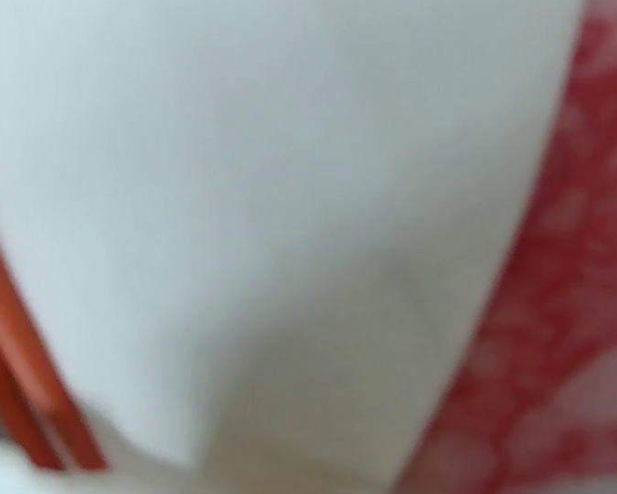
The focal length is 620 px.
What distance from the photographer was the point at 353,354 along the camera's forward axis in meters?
0.072

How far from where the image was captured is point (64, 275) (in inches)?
3.57

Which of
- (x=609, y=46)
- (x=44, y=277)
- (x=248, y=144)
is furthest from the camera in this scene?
(x=44, y=277)

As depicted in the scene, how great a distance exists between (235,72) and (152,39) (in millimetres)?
12

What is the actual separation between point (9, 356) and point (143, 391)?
2.9cm

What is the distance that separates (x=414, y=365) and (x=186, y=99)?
0.041 meters

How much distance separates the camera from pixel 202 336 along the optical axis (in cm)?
8.1

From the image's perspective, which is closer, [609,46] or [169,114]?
[609,46]

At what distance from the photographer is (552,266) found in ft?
0.190

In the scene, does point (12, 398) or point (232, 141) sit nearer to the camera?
point (232, 141)

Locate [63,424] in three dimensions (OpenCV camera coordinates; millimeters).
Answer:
(-43, 33, 100)

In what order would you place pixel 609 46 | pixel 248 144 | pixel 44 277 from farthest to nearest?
pixel 44 277 > pixel 248 144 > pixel 609 46

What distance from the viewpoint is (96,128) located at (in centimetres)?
7.8

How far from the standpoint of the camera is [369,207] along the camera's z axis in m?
0.065

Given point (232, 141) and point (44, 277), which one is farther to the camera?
point (44, 277)

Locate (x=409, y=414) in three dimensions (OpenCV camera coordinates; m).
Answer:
(0.013, 0.020, 0.072)

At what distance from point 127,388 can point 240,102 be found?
0.167ft

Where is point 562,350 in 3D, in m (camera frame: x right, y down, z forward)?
(0.028, 0.011, 0.060)

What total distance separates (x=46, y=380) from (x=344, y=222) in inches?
2.53

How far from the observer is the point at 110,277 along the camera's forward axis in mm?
86

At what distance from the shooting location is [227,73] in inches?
2.65

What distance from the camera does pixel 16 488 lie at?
0.329ft
